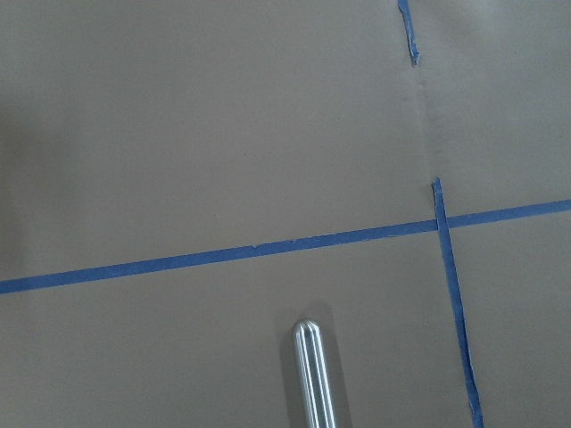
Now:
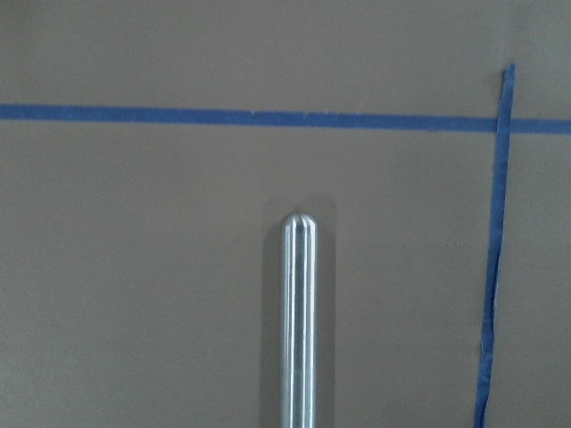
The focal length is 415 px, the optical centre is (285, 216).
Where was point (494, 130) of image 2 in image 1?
[436, 228]
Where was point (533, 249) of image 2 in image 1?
[489, 314]
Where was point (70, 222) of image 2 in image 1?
[118, 361]
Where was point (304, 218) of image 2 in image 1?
[309, 323]
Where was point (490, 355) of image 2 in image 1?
[479, 411]
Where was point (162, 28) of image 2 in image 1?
[178, 196]
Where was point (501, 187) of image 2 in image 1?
[453, 271]
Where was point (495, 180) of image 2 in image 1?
[447, 266]
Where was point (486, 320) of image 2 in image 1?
[469, 380]
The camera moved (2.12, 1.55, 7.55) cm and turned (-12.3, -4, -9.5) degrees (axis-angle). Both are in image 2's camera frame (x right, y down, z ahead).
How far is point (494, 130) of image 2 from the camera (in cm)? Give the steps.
In image 1: (436, 228)
Lens distortion: small
With the camera's turn undone = (436, 228) rotated by (12.3, 4, 9.5) degrees = (475, 166)
Parallax in y = 166 - 130 = 36 px
Pixels from centre = 166 - 216 = -50 px
Depth = (focal length · move down - pixels from centre · move ahead) / parallax = (415 · 1.55 - (-50) · 7.55) / 36 = (643.25 - (-377.5)) / 36 = 1020.75 / 36 = 28.4 cm
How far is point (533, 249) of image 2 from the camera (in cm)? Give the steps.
In image 1: (489, 314)
Lens distortion: small
With the camera's turn undone = (489, 314) rotated by (12.3, 4, 9.5) degrees = (506, 260)
Parallax in x = 506 - 533 = -27 px
Pixels from centre = 506 - 285 = 221 px
Depth = (focal length · move right - pixels from centre · move ahead) / parallax = (415 · 2.12 - 221 · 7.55) / (-27) = (879.8 - 1668.55) / (-27) = -788.75 / (-27) = 29.2 cm
